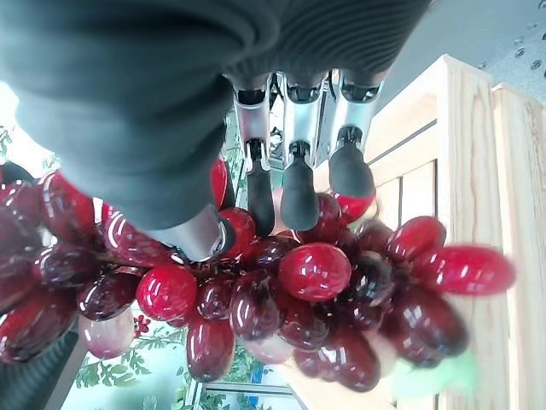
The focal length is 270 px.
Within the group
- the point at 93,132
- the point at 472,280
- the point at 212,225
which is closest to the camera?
the point at 93,132

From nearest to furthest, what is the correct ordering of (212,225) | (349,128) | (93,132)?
(93,132)
(212,225)
(349,128)

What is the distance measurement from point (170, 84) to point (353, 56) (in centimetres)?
5.4

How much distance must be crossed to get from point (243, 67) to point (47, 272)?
10.5 cm

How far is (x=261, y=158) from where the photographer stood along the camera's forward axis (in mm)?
154

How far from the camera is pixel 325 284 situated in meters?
0.100

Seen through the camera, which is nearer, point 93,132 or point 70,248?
point 93,132

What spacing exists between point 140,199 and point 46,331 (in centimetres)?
8.7

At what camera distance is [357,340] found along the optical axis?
0.110 m

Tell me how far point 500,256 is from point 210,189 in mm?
119

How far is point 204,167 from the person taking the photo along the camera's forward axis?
0.216ft

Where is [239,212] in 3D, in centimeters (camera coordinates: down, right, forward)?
(-0.2, -1.0, 12.5)

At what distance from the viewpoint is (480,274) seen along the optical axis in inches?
4.15

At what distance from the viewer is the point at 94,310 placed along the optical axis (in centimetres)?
10.8

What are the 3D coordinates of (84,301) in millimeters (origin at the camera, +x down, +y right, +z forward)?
(33, -70, 107)

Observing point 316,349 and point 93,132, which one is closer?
point 93,132

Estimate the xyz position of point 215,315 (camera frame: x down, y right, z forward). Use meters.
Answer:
(0.039, -0.018, 0.107)

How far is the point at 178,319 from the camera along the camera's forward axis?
0.109 metres

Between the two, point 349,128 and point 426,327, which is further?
point 349,128

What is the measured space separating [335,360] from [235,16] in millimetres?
116

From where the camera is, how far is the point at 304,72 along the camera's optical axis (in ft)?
0.255

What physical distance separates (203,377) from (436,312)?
0.099 m

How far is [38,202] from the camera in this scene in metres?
0.107
